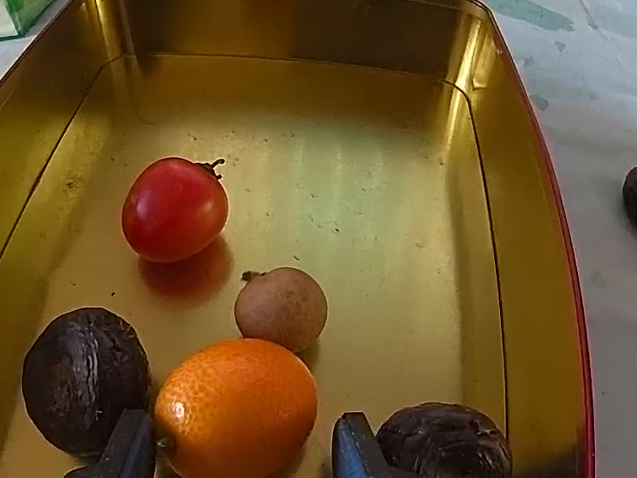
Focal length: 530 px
[request] Would the red tomato at pixel [174, 209] mostly fit inside a crop of the image's right half?
[reply] no
[request] Which side of the red tomato at pixel [174, 209], right or left from the camera's view, is farther from the brown longan for a hand to reach in?
[reply] left
[request] Ranked by vertical place in the image, with rank 1 nearest the top edge, which of the brown longan or the orange kumquat has the lower-numbered rank?
[reply] the brown longan
